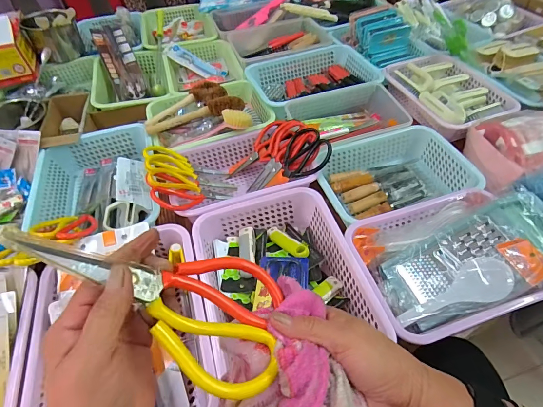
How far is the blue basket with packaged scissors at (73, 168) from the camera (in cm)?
76.5
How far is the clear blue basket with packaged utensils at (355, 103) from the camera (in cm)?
83.8
